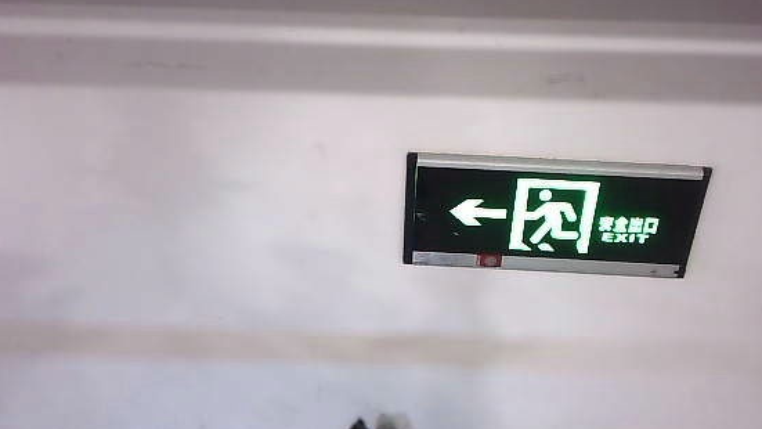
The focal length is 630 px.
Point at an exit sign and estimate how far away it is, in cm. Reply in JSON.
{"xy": [613, 219], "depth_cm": 84.0}
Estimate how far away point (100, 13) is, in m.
0.719
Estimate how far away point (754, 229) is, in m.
0.857
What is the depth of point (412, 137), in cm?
79.1
